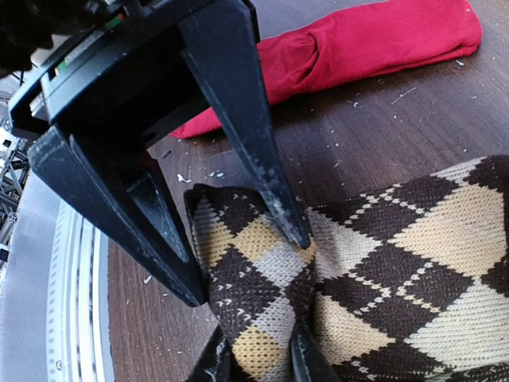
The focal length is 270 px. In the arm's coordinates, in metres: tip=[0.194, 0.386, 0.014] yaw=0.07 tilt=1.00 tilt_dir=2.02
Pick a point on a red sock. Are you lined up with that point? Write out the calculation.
Red sock: pixel (363, 41)
Spot straight below the gripper: (273, 332)
Gap right in the image ≈ 0.068 m
Gap up in the image ≈ 0.152 m
Image right, in the arm's axes = (cos(yaw), sin(yaw)) = (cos(0.07), sin(0.07)) = (0.998, 0.070)
Image up, in the arm's axes = (-sin(yaw), cos(yaw)) = (-0.070, 0.998)
Move = gap right × image right + gap up × image up = 0.068 × (0.998, 0.070) + 0.152 × (-0.070, 0.998) = (0.057, 0.156) m
New position = tip + move = (0.194, 0.386) + (0.057, 0.156) = (0.251, 0.542) m
Distance to move = √(0.057² + 0.156²) = 0.166 m
Lined up (within 0.02 m)? 0.166 ≥ 0.02, so no
